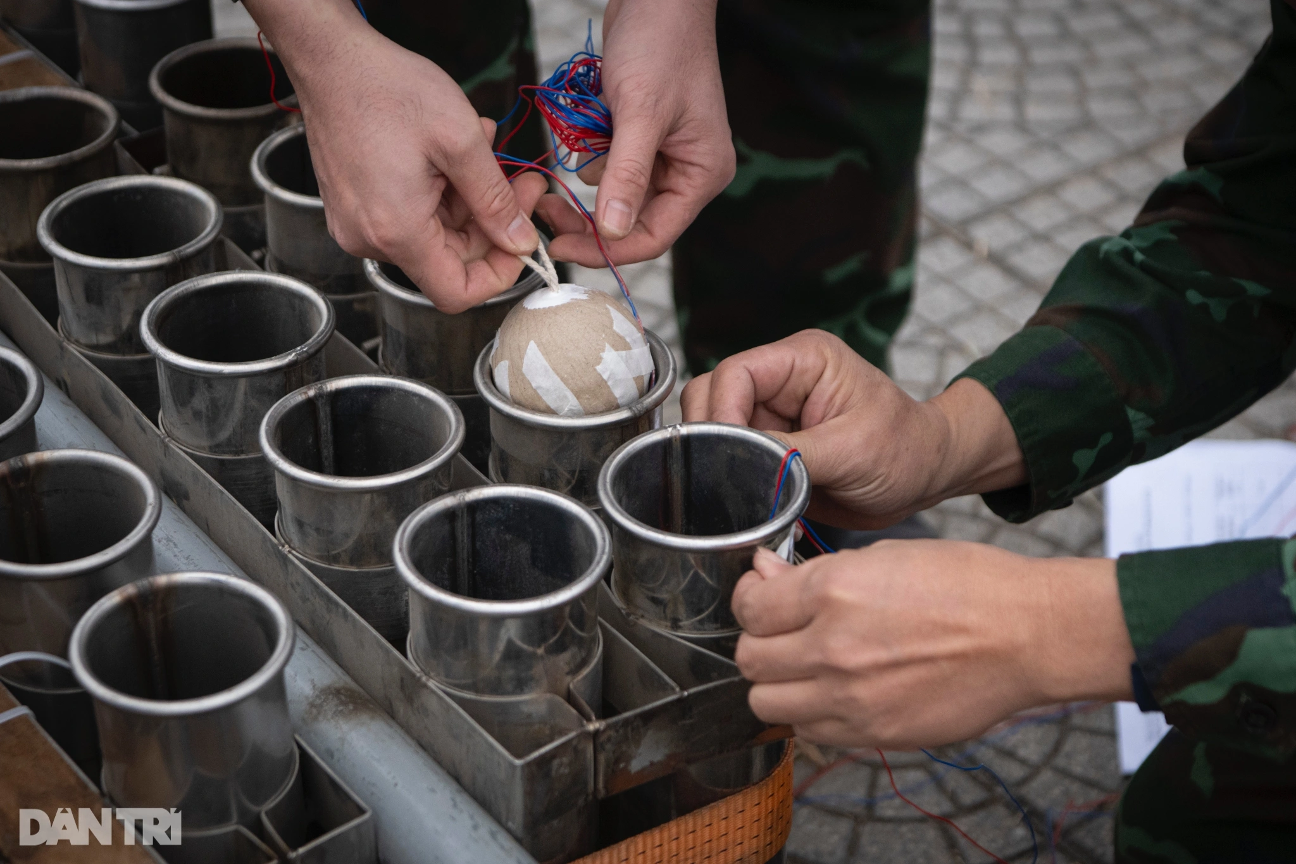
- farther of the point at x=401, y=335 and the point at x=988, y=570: The point at x=401, y=335.
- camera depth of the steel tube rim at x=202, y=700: 70.9 cm.
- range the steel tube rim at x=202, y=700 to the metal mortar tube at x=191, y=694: 9.2 cm.
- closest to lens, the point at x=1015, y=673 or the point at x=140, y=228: The point at x=1015, y=673.
